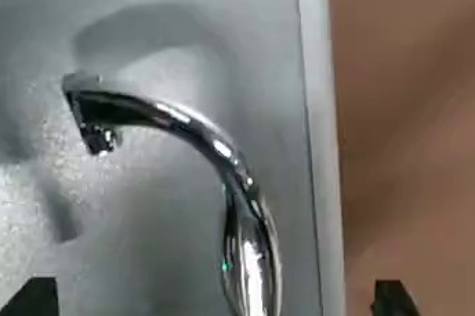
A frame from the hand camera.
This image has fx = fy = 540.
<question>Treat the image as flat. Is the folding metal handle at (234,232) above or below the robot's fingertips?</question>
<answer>Above</answer>
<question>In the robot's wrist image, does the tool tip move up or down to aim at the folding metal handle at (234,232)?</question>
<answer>Up</answer>
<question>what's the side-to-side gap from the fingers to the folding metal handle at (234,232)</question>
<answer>Right: 0.4 centimeters</answer>
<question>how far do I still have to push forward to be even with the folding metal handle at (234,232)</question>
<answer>Approximately 0.6 centimeters</answer>
